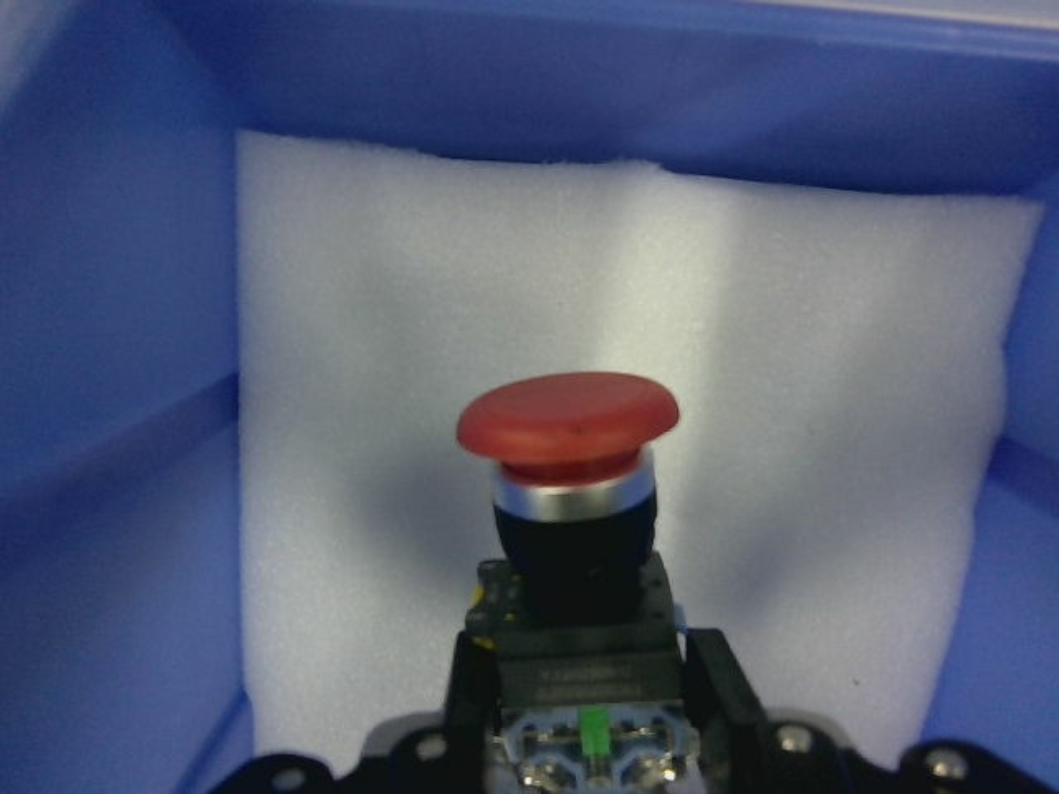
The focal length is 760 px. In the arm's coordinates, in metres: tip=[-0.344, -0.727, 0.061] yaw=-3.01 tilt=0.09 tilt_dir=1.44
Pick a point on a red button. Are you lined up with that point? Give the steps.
Red button: at (575, 425)
Spot straight below the gripper: (590, 679)
Error right in the image ≈ -0.004 m
Error up in the image ≈ 0.059 m
Image right, in the arm's axes = (cos(yaw), sin(yaw)) = (cos(-3.01), sin(-3.01)) = (-0.991, -0.131)
Image up, in the arm's axes = (-sin(yaw), cos(yaw)) = (0.131, -0.991)
Move = error right × image right + error up × image up = -0.004 × (-0.991, -0.131) + 0.059 × (0.131, -0.991) = (0.012, -0.058) m
Goal = tip + move = (-0.344, -0.727) + (0.012, -0.058) = (-0.332, -0.785) m
Distance to move = √(0.012² + (-0.058)²) = 0.059 m
Lined up (within 0.02 m)? 0.059 ≥ 0.02, so no
